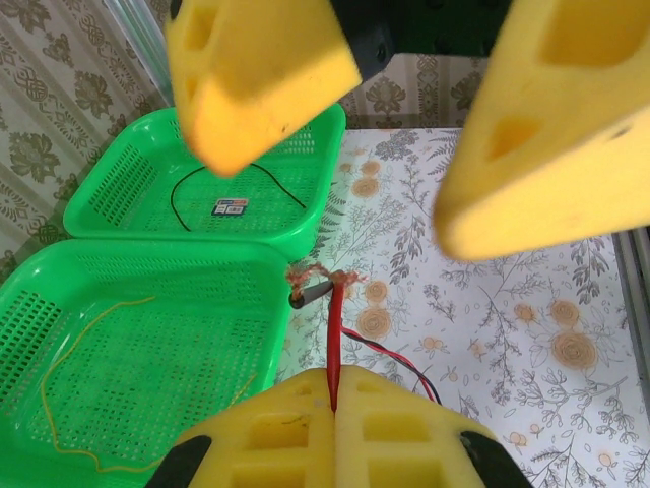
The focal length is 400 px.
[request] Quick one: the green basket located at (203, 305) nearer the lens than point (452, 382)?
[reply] no
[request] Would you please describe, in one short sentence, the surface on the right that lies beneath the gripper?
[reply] It is a white surface with a pattern of flowers and leaves.
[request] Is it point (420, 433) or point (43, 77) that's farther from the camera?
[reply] Point (43, 77) is farther.
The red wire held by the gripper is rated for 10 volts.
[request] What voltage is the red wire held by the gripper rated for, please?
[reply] 10 volts
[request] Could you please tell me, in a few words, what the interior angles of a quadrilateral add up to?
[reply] 360 degrees
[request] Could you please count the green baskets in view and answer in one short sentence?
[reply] There are two green baskets.
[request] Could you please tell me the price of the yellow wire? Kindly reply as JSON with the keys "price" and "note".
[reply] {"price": null, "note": "The price can't be told from the photo."}
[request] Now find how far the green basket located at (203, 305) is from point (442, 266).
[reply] That's roughly 30.3 cm.
